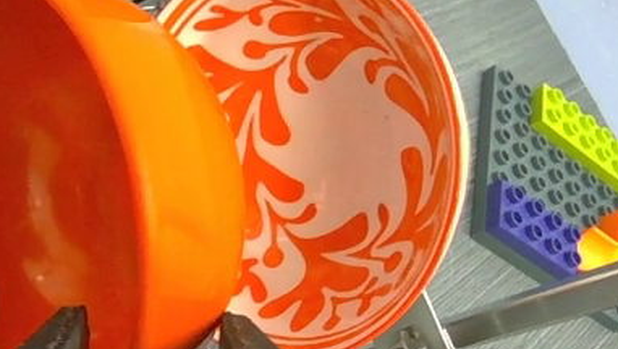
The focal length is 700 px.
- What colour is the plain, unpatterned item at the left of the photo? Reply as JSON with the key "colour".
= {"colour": "orange"}
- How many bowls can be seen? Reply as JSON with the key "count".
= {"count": 2}
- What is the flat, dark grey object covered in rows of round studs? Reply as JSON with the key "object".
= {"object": "toy building-brick baseplate"}
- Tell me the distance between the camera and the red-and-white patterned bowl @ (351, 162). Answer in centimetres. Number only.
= 23.4
